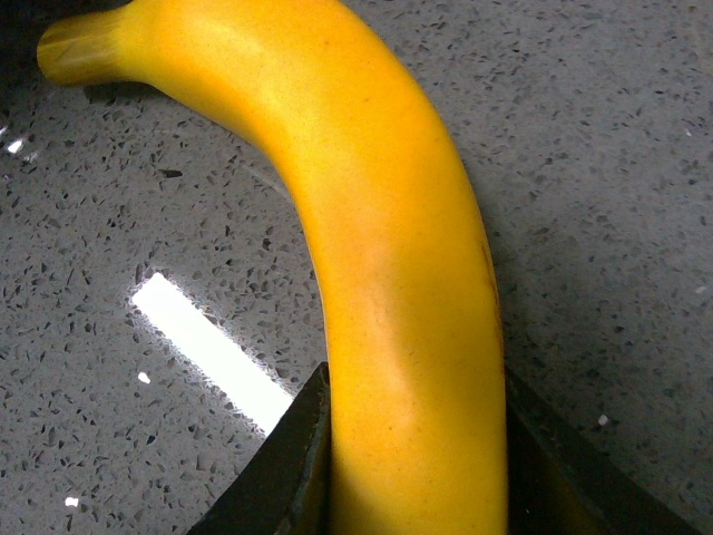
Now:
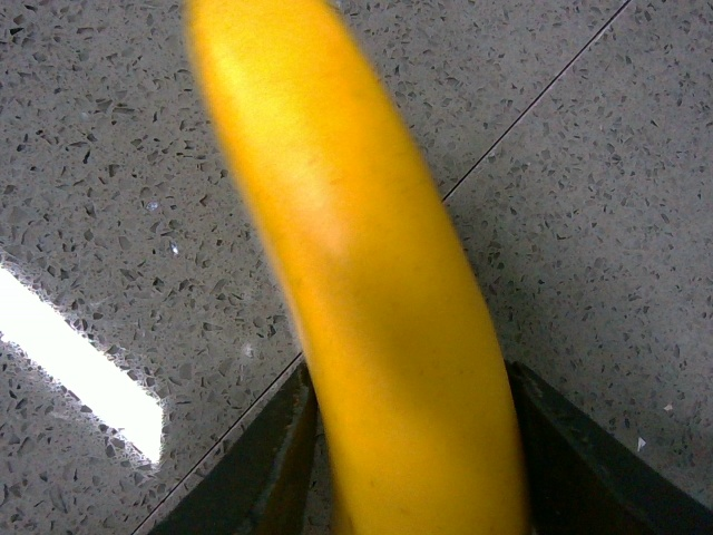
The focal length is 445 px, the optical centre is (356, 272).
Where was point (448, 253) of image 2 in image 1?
moved
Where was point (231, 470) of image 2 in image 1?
on the gripper
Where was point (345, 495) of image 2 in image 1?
moved
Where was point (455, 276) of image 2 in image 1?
moved
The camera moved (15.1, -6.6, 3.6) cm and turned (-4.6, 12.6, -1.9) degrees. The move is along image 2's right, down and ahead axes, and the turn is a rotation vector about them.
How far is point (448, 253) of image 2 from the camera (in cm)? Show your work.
In image 1: it moved, so can't triangulate
Depth ≈ 8.3 cm
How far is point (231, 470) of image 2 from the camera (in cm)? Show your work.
In image 1: it moves with the camera, so can't triangulate
Depth ≈ 6.8 cm
